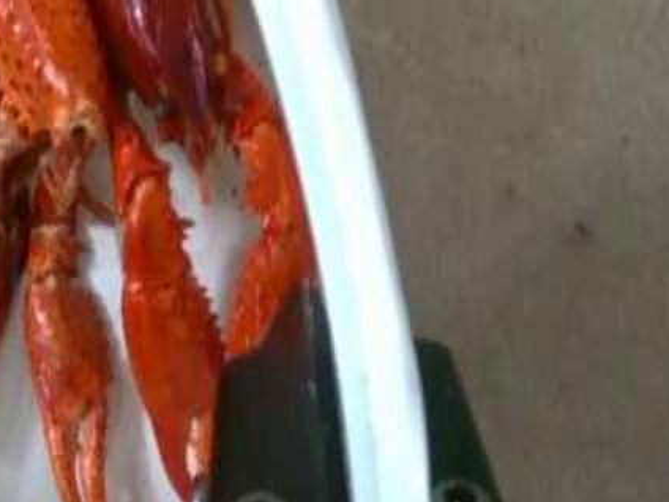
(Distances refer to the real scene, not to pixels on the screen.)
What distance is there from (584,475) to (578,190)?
0.630ft

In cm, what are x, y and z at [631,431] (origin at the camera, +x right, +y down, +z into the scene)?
(26.0, 12.0, 70.3)

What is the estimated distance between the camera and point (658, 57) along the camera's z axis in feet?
2.176

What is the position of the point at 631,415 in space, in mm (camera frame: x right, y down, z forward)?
(259, 109, 702)

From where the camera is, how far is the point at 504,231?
69.4 centimetres

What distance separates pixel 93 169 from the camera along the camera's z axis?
16.0 centimetres

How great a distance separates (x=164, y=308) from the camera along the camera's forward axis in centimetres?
15.3

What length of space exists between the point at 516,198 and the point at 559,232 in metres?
0.043

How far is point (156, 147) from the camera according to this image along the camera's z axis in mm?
157

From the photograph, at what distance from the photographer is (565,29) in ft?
2.199

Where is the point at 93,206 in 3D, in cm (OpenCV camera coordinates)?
(-5.3, -0.7, 16.5)

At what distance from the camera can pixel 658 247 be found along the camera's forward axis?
682 millimetres

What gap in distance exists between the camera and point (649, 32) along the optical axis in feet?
2.171

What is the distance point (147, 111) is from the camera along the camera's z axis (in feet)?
0.505

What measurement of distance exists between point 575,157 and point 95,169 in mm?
582

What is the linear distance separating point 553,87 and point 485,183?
8.2cm
